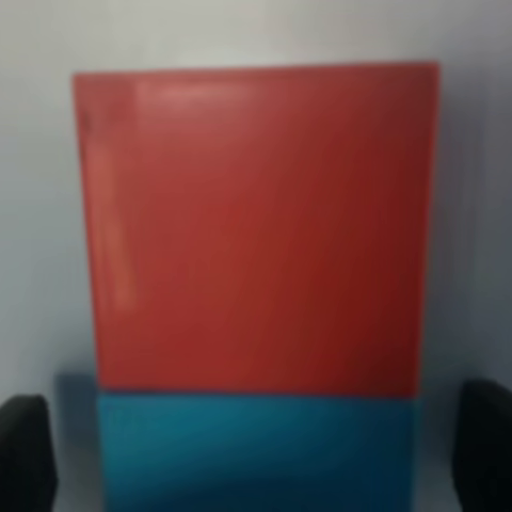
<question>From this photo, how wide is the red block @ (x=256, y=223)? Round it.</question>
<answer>Around 5 cm, I'd say.</answer>
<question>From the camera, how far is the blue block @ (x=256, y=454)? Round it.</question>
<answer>Maybe 10 cm.</answer>
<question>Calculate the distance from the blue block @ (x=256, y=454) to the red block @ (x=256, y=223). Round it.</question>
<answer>About 4 cm apart.</answer>
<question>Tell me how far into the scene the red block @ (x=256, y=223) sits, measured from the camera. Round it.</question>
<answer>Somewhere near 9 cm.</answer>
